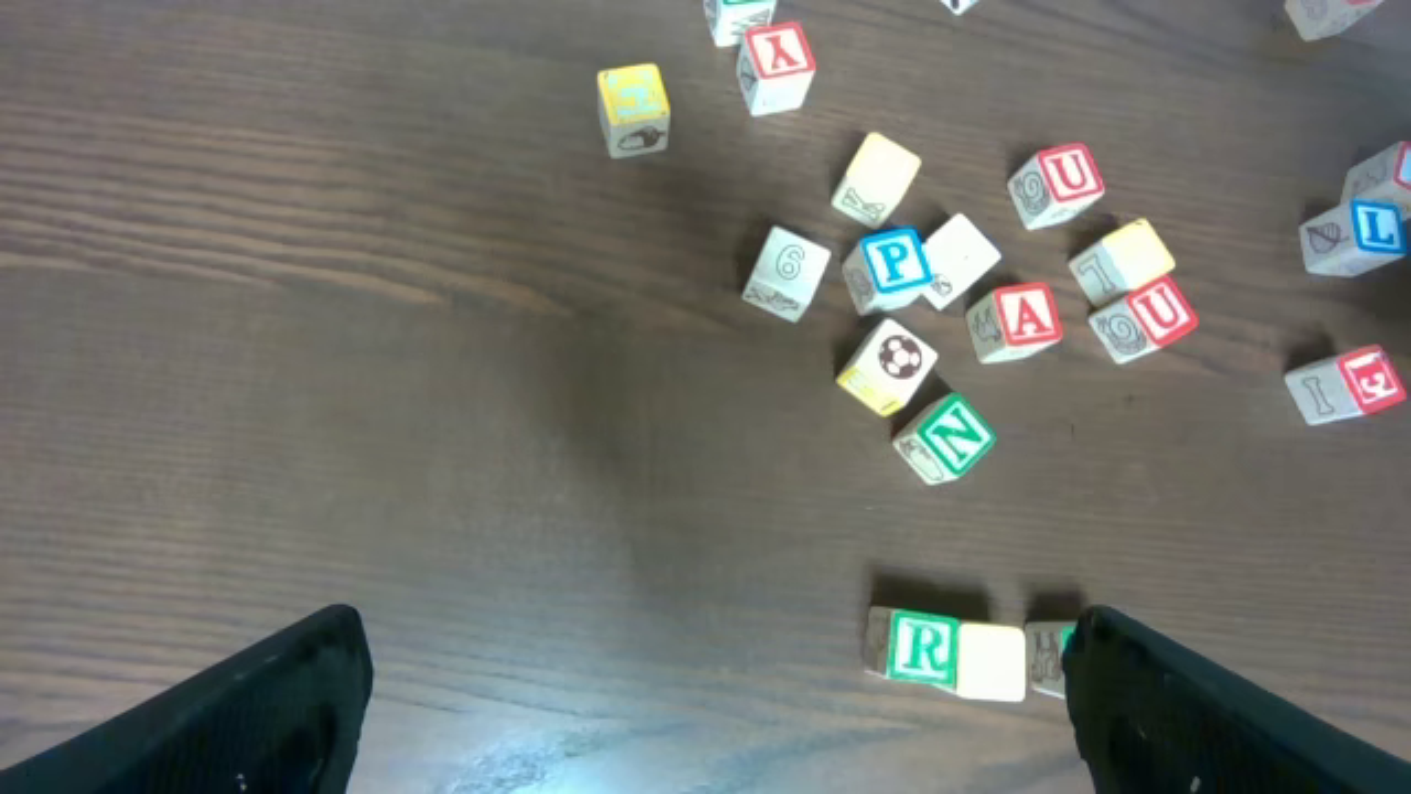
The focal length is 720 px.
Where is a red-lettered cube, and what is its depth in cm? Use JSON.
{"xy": [1017, 327], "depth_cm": 33.8}
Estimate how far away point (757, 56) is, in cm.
35.6
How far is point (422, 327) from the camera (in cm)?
33.4
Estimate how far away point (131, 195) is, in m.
0.332
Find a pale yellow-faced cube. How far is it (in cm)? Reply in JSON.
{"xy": [633, 109], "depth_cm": 34.0}
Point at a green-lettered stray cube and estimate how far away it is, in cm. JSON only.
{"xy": [942, 442], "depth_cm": 32.1}
